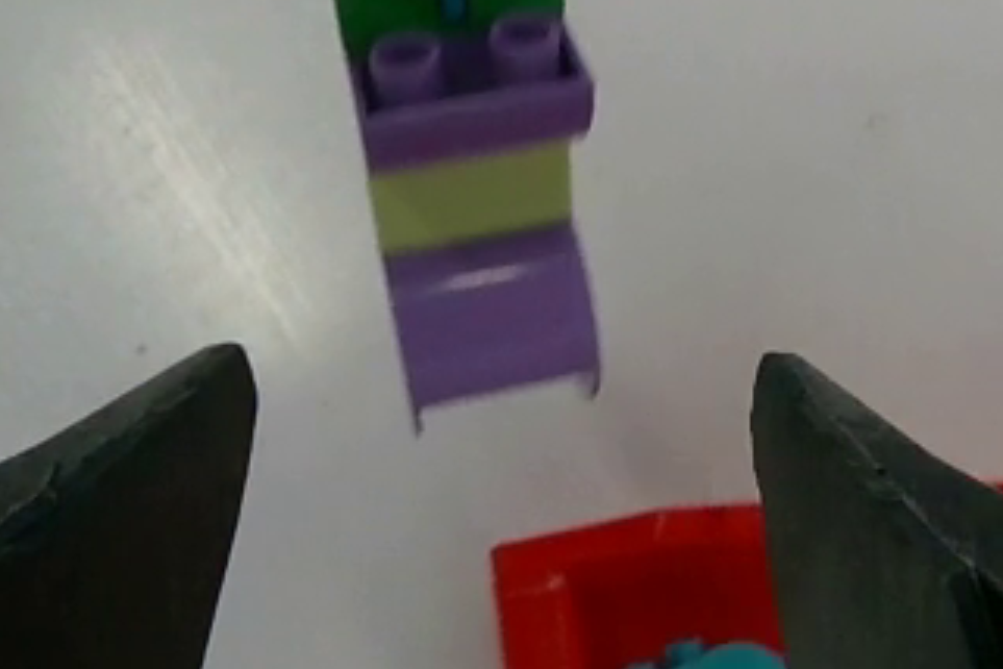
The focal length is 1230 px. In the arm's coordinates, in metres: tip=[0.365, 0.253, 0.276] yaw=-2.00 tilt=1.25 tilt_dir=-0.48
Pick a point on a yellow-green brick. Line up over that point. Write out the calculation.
Yellow-green brick: at (429, 207)
Spot straight below the gripper: (418, 576)
Gap right in the image ≈ -0.008 m
Gap up in the image ≈ 0.030 m
Image right, in the arm's axes = (cos(yaw), sin(yaw)) = (cos(-2.00), sin(-2.00)) = (-0.416, -0.909)
Image up, in the arm's axes = (-sin(yaw), cos(yaw)) = (0.909, -0.416)
Move = gap right × image right + gap up × image up = -0.008 × (-0.416, -0.909) + 0.030 × (0.909, -0.416) = (0.031, -0.005) m
Target = tip + move = (0.365, 0.253) + (0.031, -0.005) = (0.396, 0.248) m
Distance to move = √(0.031² + (-0.005)²) = 0.031 m
Lined up already (within 0.02 m)? 0.031 ≥ 0.02, so no
